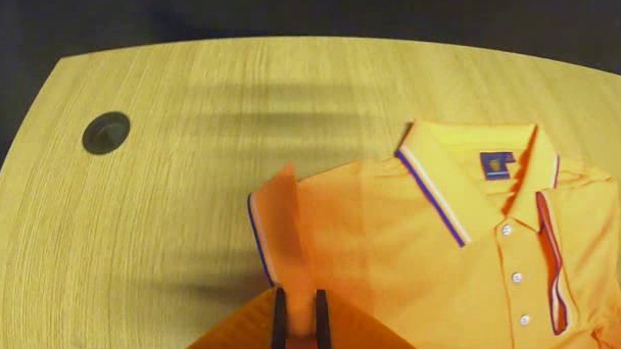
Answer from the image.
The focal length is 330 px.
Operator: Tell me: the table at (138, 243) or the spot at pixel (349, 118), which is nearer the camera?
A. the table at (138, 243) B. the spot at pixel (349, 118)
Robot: A
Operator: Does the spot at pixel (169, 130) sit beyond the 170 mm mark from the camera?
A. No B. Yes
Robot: B
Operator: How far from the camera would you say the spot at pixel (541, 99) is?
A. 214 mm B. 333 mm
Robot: B
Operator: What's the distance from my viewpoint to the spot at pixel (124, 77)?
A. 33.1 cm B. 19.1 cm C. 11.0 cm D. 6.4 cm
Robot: A
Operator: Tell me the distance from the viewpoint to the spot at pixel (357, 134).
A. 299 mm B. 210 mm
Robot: A
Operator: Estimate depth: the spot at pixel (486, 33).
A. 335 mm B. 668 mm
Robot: A
